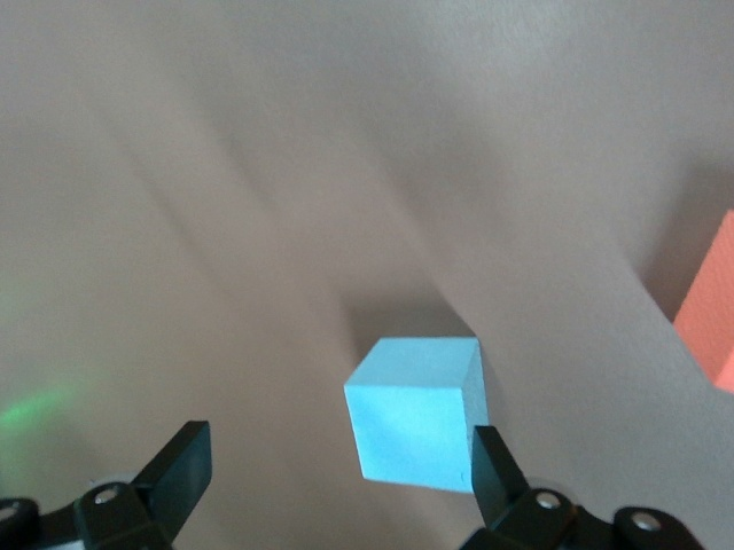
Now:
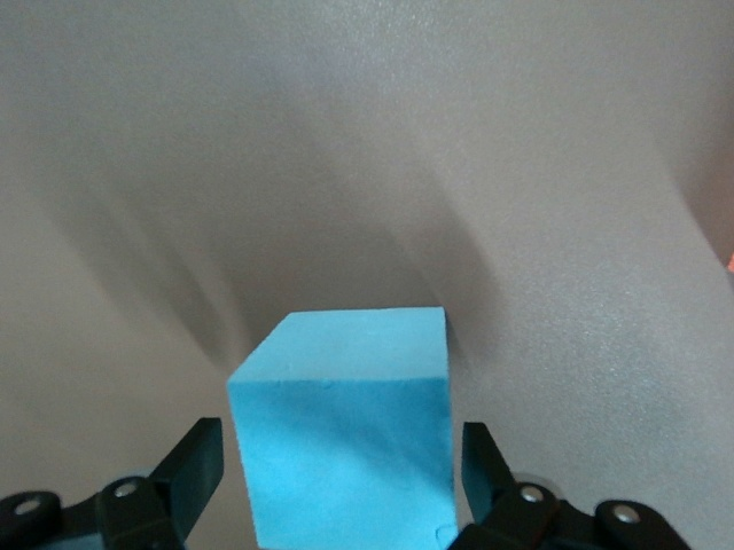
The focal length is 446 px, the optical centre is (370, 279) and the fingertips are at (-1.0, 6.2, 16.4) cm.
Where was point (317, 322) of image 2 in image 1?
[397, 346]
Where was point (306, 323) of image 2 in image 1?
[391, 347]
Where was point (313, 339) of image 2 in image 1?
[392, 360]
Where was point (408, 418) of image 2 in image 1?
[441, 413]
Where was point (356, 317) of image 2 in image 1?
[420, 344]
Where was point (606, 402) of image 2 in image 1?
[601, 404]
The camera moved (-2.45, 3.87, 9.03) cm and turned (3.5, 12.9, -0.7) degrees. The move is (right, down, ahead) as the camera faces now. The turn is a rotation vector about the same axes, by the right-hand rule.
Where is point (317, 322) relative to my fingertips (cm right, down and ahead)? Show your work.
Match in image 1: (397, 346)
Lens distortion: small
With the camera's turn undone = (397, 346) rotated by (-3.5, -12.9, 0.7) degrees = (295, 375)
Parallax in y = 375 - 322 = 53 px
Pixels from centre = 375 - 279 = 96 px
Depth = (focal length * move down - pixels from centre * move ahead) / parallax = (446 * 3.87 - 96 * 9.03) / 53 = (1726.02 - 866.88) / 53 = 859.14 / 53 = 16.2 cm
Right of the camera = (x - centre x) * depth / focal length = (317 - 370) * 16.2 / 446 = -1.9 cm
Down from the camera = (y - centre y) * depth / focal length = (322 - 279) * 16.2 / 446 = 1.6 cm
From the fingertips = (right, down, depth) - fingertips = (-1.9, 1.6, 16.2) - (-1.0, 6.2, 16.4) = (-0.9, -4.6, -0.2) cm
If I closed now, would that point be between the fingertips? no
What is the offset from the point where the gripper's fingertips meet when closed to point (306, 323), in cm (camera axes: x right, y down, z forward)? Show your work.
Match in image 1: (391, 347)
Lens distortion: small
With the camera's turn undone = (391, 347) rotated by (-3.5, -12.9, 0.7) degrees = (288, 376)
Parallax in y = 376 - 323 = 53 px
Pixels from centre = 376 - 279 = 97 px
Depth = (focal length * move down - pixels from centre * move ahead) / parallax = (446 * 3.87 - 97 * 9.03) / 53 = (1726.02 - 875.91) / 53 = 850.11 / 53 = 16.0 cm
Right of the camera = (x - centre x) * depth / focal length = (306 - 370) * 16.0 / 446 = -2.3 cm
Down from the camera = (y - centre y) * depth / focal length = (323 - 279) * 16.0 / 446 = 1.6 cm
From the fingertips = (right, down, depth) - fingertips = (-2.3, 1.6, 16.0) - (-1.0, 6.2, 16.4) = (-1.3, -4.6, -0.4) cm
If I closed now, would that point be between the fingertips? no
